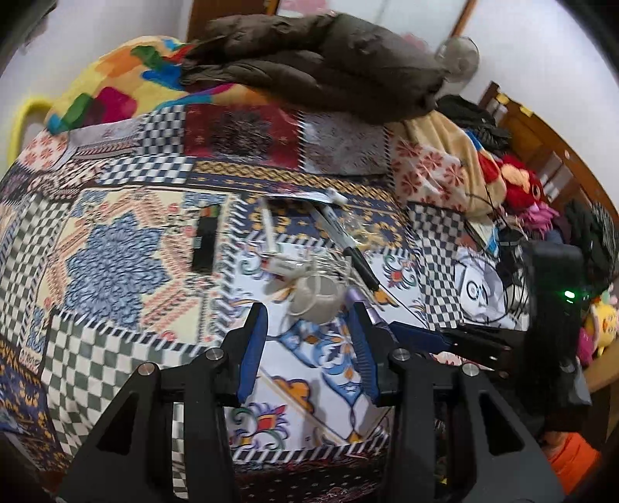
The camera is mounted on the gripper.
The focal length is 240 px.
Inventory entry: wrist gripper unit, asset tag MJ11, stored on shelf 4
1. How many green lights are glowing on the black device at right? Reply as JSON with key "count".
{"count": 1}
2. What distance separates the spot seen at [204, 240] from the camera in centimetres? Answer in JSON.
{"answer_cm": 21.6}
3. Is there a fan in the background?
Yes, near the top right
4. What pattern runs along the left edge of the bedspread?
Black-and-white checks
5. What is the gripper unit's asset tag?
MJ11
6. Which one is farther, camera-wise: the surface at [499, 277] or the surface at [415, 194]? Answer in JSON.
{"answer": "surface at [499, 277]"}
